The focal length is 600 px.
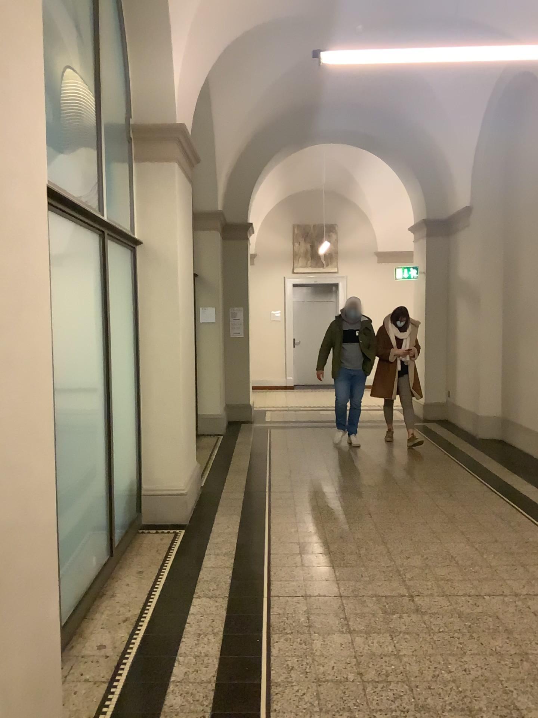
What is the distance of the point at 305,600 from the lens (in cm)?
332

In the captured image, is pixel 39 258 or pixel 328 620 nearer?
pixel 39 258

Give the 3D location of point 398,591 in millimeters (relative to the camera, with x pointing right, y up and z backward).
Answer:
(745, -1378, -3414)

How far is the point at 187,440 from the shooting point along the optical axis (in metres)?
4.97

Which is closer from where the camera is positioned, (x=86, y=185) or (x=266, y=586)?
(x=86, y=185)

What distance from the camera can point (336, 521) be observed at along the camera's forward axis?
14.9 ft

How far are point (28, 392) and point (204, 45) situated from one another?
152 inches

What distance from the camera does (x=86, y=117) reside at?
10.8 feet

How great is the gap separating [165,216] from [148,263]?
431mm

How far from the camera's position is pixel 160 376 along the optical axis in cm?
461

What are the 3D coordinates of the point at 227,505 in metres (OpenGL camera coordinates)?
(-0.34, -1.29, -4.98)

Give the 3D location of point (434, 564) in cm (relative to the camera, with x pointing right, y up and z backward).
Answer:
(106, -135, -379)

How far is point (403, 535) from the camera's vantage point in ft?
14.0

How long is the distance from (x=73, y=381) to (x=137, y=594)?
1.29 meters

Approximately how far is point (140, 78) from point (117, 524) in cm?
323

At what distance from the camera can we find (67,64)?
117 inches

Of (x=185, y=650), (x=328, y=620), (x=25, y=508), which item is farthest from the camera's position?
(x=328, y=620)

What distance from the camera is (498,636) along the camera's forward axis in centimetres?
293

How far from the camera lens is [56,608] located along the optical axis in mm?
1939

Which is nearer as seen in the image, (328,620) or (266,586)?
(328,620)

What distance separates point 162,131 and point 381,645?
379cm

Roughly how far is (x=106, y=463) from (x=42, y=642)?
1924mm

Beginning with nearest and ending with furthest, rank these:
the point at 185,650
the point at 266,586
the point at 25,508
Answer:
1. the point at 25,508
2. the point at 185,650
3. the point at 266,586
